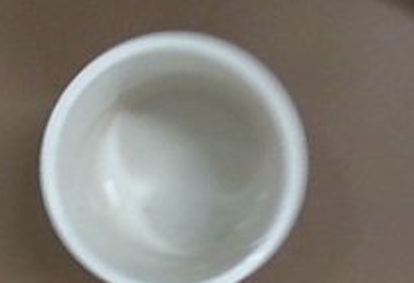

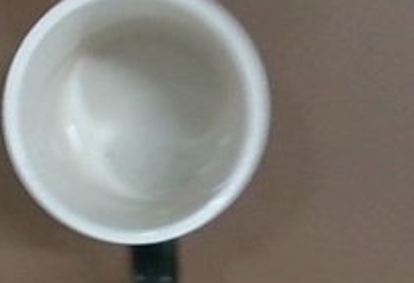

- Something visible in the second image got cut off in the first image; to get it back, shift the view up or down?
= down
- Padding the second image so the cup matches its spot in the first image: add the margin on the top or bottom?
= top
